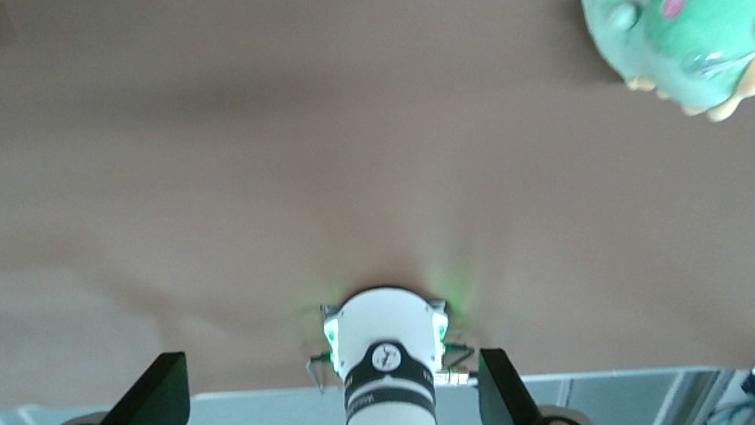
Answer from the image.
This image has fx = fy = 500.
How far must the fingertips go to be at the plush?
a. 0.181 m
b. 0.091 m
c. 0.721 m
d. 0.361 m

d

